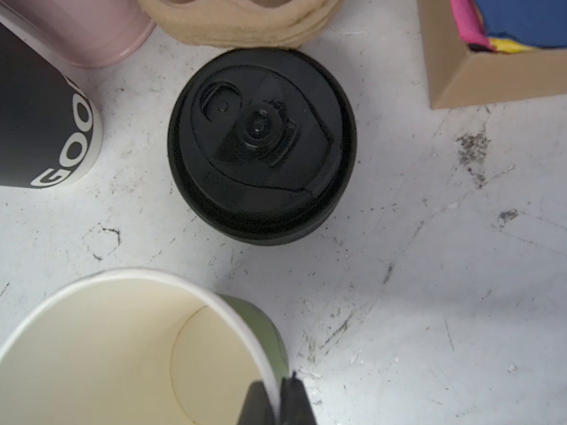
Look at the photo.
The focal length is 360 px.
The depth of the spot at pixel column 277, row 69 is 6.5 inches.
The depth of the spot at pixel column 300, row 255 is 7.9 inches.
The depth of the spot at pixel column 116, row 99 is 8.8 inches.
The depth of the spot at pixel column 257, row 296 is 7.9 inches.
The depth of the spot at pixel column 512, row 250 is 7.3 inches.
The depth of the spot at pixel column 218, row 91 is 6.6 inches.
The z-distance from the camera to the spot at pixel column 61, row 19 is 7.2 inches.
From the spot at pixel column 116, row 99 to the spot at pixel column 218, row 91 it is 3.8 inches.
